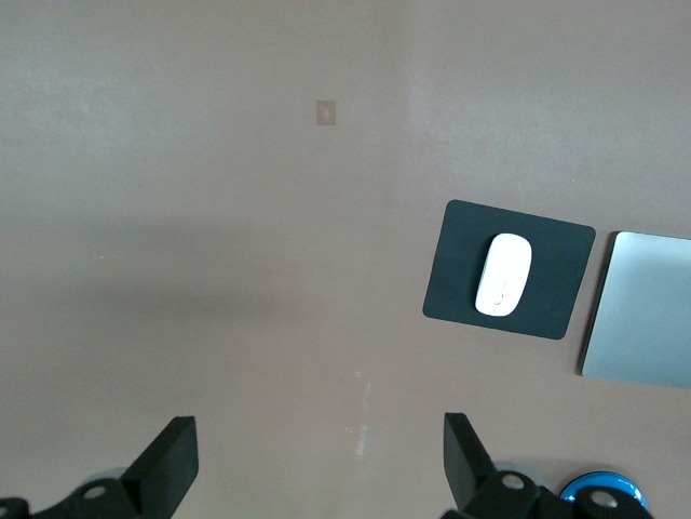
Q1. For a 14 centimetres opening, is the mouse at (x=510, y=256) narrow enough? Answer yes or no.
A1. yes

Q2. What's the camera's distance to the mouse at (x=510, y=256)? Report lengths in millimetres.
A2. 542 millimetres from the camera.

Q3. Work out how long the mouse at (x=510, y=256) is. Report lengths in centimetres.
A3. Probably 11.0 centimetres.

